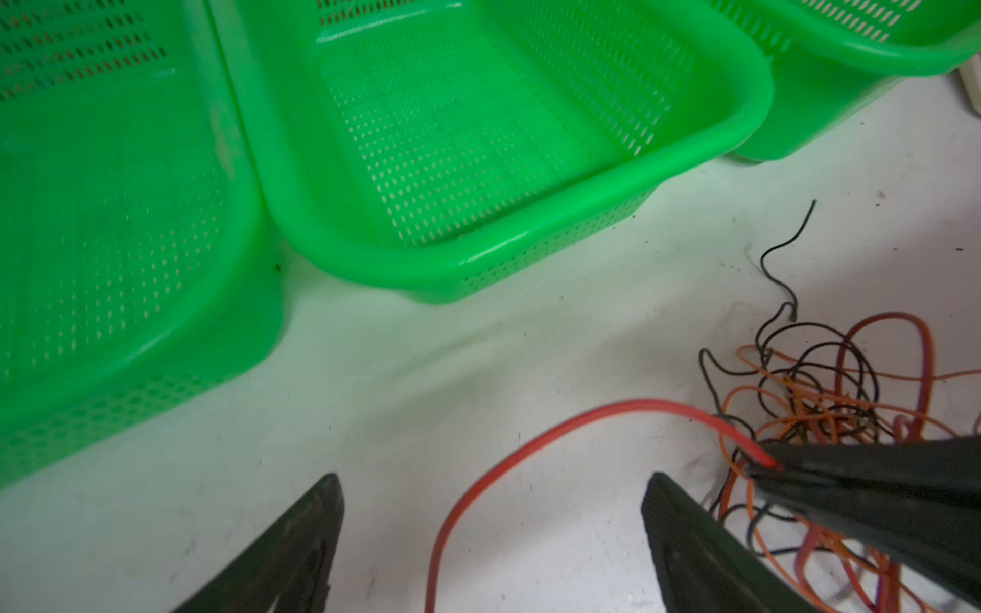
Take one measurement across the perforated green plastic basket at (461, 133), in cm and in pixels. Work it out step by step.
Actual span ≈ 21.6 cm
Edges: (253, 150), (727, 150)
Span in the image = 727 - 253 = 474 px
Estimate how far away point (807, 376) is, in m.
0.212
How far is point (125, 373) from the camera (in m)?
0.115
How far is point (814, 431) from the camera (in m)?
0.194
